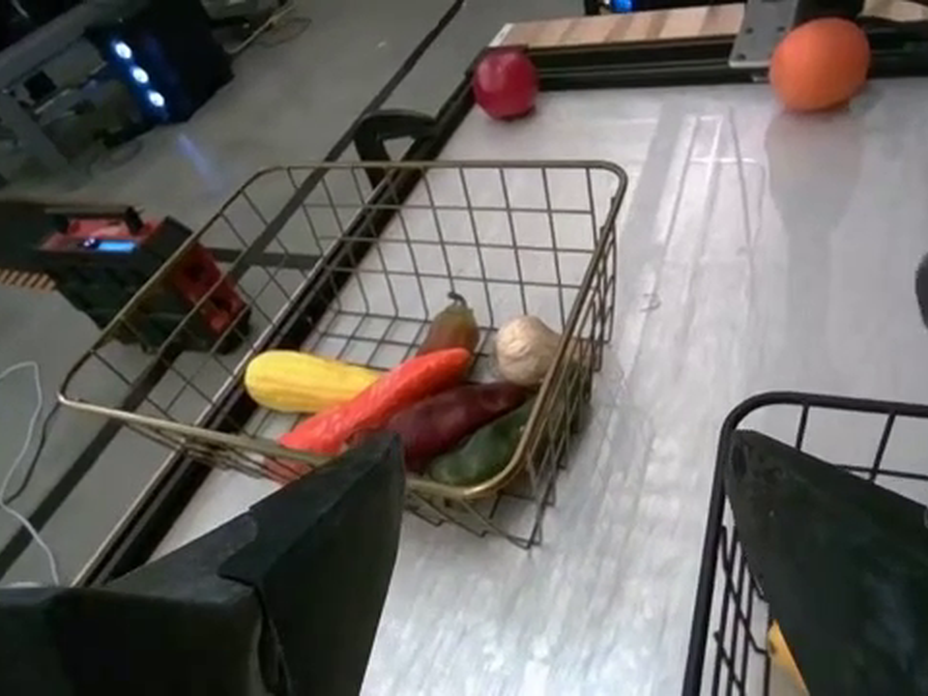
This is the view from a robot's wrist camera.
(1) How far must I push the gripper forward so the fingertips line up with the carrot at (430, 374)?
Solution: Around 25.8 centimeters forward.
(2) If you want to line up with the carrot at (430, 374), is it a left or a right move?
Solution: From what I can see, left.
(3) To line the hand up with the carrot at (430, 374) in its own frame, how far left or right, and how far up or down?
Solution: Move 5.8 centimeters left and 8.7 centimeters down.
